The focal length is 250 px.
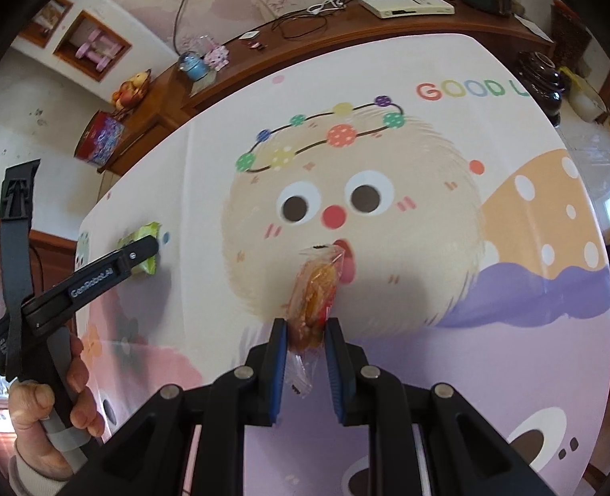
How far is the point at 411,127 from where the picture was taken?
0.452ft

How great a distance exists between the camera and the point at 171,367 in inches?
6.60

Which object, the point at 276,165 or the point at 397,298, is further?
the point at 276,165

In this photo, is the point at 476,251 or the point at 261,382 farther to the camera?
the point at 476,251

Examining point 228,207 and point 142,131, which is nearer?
point 228,207

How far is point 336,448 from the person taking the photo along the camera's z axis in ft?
0.367

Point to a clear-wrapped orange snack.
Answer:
(316, 283)

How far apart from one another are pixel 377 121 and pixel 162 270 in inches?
8.22

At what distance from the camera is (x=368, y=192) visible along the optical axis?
14.0 cm

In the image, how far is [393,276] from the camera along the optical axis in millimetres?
125

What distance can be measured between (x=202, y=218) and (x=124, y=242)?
0.344 ft

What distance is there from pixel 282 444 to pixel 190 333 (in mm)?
107

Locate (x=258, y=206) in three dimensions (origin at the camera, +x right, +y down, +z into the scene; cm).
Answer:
(-3.2, -2.9, 16.5)

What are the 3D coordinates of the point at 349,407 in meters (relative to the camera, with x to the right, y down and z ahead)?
(0.013, 0.047, 0.061)

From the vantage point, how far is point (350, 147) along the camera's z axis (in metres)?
0.150

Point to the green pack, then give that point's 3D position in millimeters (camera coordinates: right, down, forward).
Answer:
(146, 231), at (-149, -17, 196)

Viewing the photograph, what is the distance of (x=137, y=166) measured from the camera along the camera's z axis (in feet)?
0.828

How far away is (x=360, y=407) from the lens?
2.42 inches

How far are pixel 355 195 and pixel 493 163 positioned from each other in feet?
0.312
